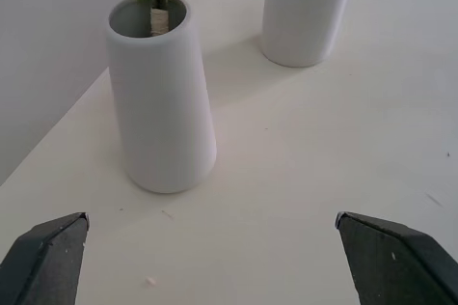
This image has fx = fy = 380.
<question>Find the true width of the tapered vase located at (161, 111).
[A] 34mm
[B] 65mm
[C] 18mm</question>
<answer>[B]</answer>
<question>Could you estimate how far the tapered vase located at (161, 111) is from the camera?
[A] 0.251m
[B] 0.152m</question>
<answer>[A]</answer>
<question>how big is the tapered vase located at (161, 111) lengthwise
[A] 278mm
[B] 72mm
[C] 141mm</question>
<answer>[C]</answer>
